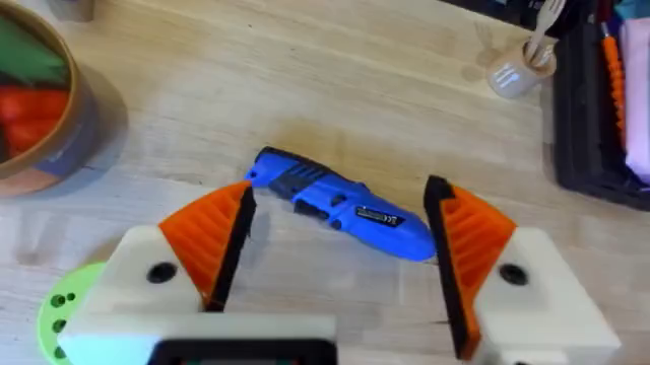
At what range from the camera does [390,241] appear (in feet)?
1.22

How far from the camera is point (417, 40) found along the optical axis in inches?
20.00

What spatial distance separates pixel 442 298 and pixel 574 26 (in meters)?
0.44

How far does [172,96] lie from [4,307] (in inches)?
9.17

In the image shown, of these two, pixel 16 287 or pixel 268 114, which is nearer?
pixel 16 287

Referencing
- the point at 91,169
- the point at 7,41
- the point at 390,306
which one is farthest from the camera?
the point at 390,306

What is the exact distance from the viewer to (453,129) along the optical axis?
1.579 ft

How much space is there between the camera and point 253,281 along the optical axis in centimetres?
36.0

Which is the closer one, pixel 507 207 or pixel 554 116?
pixel 507 207

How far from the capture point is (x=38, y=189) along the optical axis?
305 mm

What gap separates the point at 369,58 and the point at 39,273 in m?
0.41

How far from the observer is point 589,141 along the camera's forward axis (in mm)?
465

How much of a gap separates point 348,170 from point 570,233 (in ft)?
1.02

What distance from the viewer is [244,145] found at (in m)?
0.40

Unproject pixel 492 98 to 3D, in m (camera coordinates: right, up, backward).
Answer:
(0.225, 0.110, -0.515)

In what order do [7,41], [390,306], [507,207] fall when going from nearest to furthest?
[7,41] → [390,306] → [507,207]

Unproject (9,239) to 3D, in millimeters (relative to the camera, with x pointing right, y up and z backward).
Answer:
(-271, -53, -315)

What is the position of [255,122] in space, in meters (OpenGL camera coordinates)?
(-0.081, 0.061, -0.409)

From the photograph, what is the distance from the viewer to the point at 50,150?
26.2cm

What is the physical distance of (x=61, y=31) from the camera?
38.3 centimetres

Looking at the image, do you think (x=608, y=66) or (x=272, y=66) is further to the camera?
(x=608, y=66)

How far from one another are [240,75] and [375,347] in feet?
1.07

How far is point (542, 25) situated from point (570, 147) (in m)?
0.16
